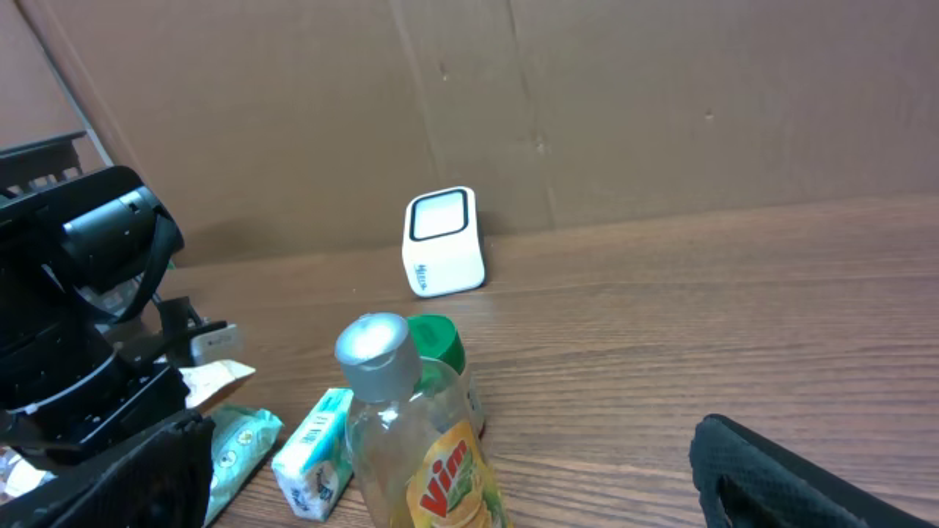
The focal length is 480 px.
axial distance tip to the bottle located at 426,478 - 0.07 meters
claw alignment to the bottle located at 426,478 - left by 0.02 meters, down by 0.09 meters
